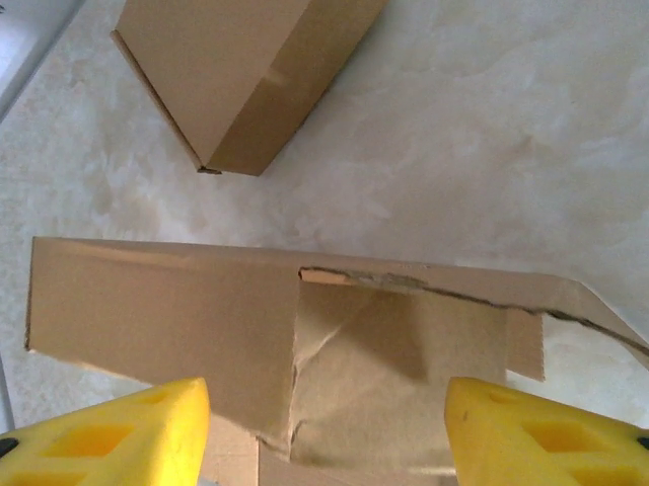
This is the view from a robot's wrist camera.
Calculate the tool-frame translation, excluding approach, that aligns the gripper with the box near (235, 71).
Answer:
5.2 centimetres left, 6.4 centimetres up
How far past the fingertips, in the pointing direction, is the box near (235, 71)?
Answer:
18.8 centimetres
